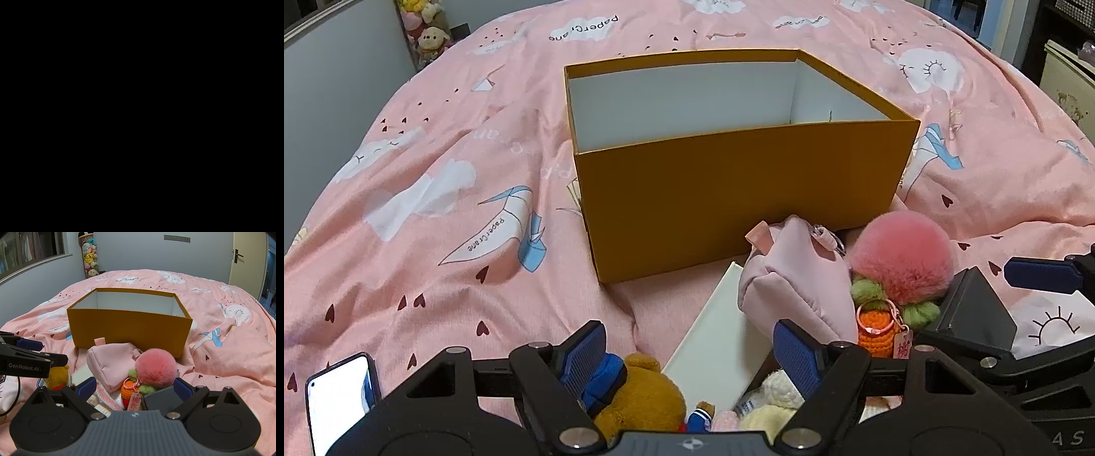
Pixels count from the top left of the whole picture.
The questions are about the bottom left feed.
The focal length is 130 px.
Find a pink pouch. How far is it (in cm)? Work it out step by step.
Pixel: (114, 363)
Edge pixels: (99, 345), (127, 375)
Size in the image = sqrt((127 - 99)**2 + (375 - 345)**2) = 41 px
Physical size ~ 7.9 cm
Distance from the camera = focal length * physical size / size in the image = 130 * 7.9 / 41 = 25.0 cm
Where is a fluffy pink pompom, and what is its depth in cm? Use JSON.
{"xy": [155, 368], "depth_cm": 20.7}
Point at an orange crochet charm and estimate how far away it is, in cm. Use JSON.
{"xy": [127, 391], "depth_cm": 22.1}
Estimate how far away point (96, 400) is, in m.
0.20
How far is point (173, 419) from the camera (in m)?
0.05
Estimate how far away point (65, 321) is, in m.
0.42
